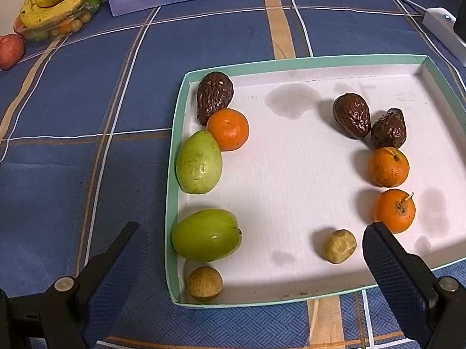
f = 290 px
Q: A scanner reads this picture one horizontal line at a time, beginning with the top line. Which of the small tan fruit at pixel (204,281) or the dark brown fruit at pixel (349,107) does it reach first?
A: the dark brown fruit
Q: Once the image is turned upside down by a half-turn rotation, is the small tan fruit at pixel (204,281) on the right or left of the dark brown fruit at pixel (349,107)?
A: right
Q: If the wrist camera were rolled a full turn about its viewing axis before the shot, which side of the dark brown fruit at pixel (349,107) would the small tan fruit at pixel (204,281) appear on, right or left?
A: left
